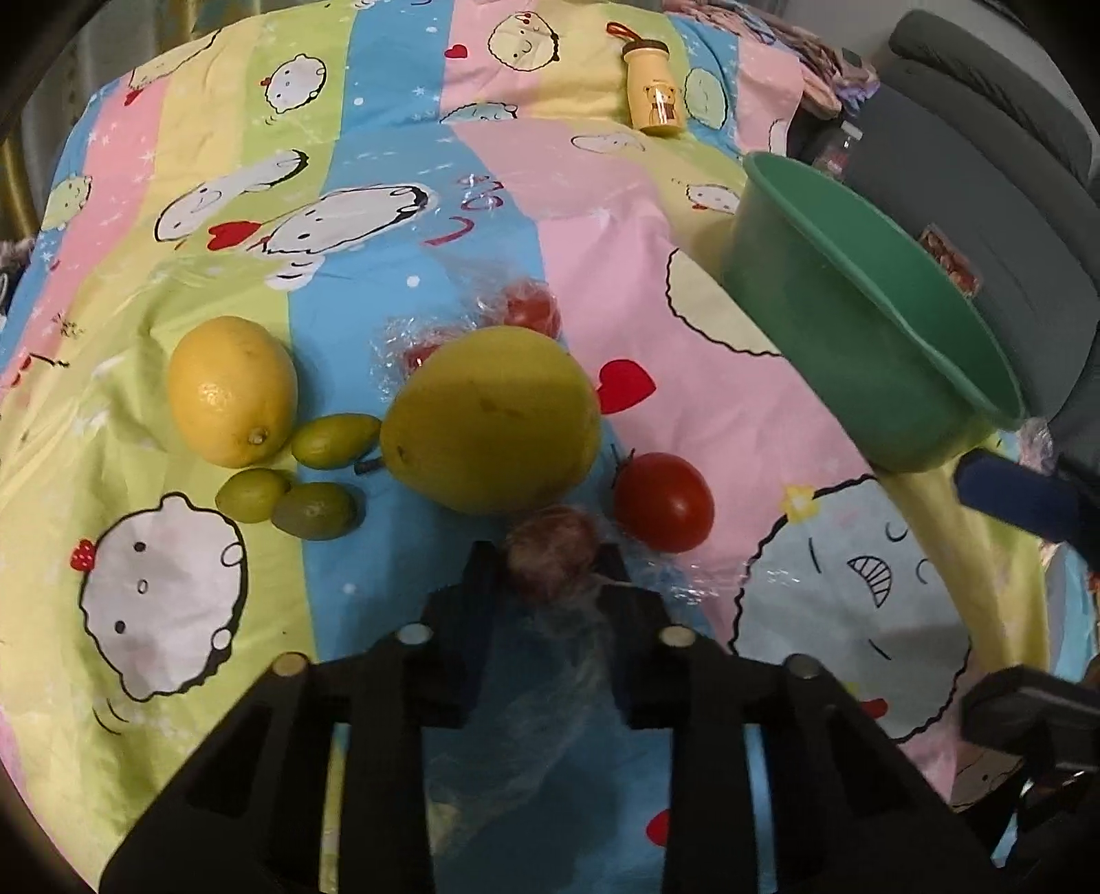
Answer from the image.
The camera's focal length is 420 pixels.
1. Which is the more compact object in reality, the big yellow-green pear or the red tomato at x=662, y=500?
red tomato
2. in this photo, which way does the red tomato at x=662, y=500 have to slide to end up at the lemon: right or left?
left
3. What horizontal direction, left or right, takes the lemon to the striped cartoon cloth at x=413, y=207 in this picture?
right
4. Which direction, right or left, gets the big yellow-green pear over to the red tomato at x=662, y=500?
right
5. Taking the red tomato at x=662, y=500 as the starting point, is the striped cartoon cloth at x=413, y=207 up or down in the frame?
up
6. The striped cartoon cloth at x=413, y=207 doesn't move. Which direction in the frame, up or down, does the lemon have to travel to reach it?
up
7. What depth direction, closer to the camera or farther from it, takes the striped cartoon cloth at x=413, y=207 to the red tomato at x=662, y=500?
closer
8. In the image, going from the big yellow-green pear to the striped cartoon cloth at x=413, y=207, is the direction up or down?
up
